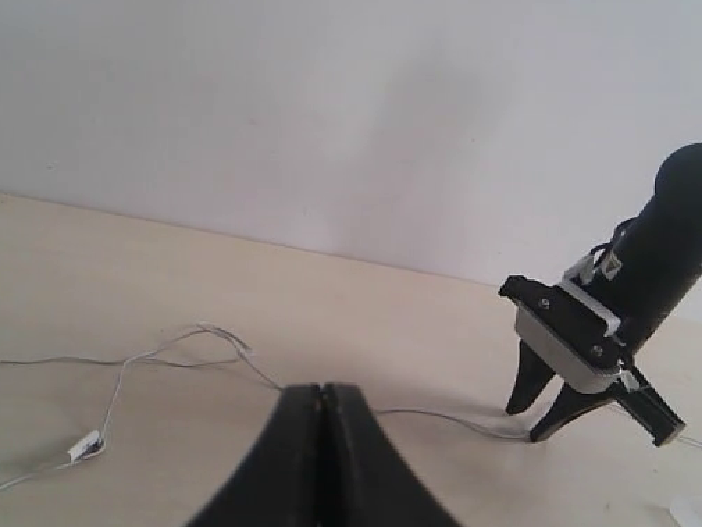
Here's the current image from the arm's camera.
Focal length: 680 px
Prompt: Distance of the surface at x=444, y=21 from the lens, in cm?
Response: Its depth is about 66.7 centimetres.

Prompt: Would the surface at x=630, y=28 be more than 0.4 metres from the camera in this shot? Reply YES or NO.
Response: YES

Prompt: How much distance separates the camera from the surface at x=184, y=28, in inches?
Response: Maybe 23.9 inches.

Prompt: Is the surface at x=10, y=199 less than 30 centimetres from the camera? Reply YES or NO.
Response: NO

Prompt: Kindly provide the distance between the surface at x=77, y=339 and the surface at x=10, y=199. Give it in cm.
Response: They're about 22.8 centimetres apart.

